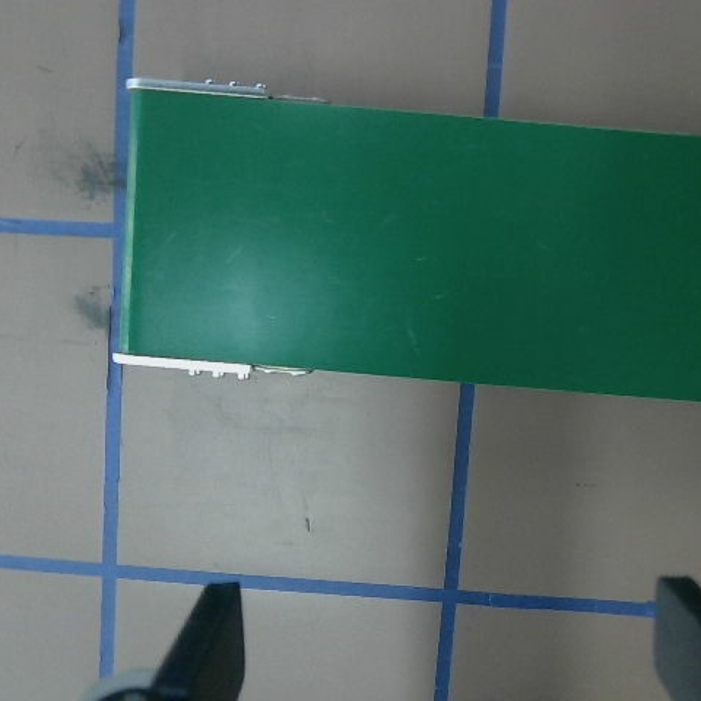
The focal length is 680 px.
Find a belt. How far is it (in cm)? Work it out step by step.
Position in the image: (504, 249)
Opposite edges: (481, 382), (503, 120)
Apparent size = √((503 - 481)² + (382 - 120)²) = 263 px
True size ≈ 14.7 cm
Depth = focal length × true size / apparent size = 680 × 14.7 / 263 = 38.0 cm
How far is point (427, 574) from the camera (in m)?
0.472
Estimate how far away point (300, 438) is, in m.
0.465
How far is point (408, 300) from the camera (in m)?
0.384
